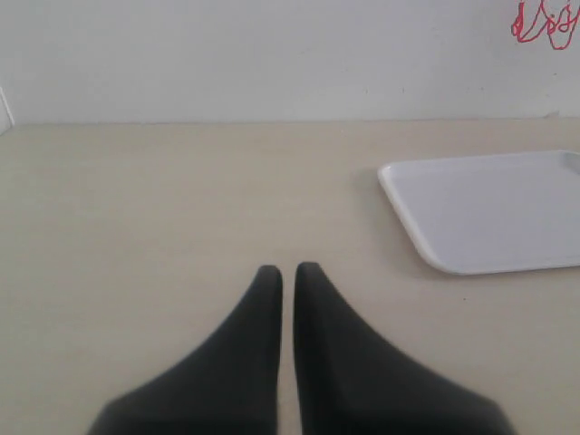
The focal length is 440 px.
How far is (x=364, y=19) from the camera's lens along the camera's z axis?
0.599 metres

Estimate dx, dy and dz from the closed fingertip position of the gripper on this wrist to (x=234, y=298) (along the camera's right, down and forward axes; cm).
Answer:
(-4.7, 5.2, 25.2)

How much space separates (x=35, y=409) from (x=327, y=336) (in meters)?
0.295

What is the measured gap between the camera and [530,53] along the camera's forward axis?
61.8 centimetres

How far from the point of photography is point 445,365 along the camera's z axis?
12.34 inches

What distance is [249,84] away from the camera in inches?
25.77

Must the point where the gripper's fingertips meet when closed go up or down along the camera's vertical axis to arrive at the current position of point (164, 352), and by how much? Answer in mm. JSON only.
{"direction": "down", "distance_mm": 81}

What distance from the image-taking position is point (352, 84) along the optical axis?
0.651m

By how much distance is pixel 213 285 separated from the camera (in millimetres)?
386

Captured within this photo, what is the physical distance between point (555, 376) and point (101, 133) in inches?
24.57

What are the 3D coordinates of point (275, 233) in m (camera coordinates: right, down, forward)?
(-0.012, 0.036, 0.447)

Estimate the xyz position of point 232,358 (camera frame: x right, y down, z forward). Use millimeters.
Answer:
(-9, 25, 71)

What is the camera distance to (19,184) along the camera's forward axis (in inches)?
21.43

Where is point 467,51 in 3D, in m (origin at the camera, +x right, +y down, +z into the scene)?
(0.246, -0.201, 0.619)

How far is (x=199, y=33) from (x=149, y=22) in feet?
0.225

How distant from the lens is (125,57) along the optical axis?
63.7 centimetres

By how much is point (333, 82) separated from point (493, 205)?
11.41 inches

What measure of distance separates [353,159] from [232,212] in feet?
0.608

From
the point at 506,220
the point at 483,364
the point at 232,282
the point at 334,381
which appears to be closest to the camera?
the point at 334,381

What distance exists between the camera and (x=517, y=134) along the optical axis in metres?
0.625

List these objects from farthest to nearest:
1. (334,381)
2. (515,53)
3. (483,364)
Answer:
(515,53)
(483,364)
(334,381)

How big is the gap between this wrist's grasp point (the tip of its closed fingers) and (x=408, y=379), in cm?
5.8

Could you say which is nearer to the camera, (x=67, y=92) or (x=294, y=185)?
(x=294, y=185)

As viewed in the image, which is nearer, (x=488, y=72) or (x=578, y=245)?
(x=578, y=245)

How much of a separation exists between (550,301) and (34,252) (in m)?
0.459

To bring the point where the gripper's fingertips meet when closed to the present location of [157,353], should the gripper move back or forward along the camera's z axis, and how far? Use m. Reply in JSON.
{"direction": "forward", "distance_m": 0.207}

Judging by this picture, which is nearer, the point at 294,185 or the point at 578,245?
the point at 578,245
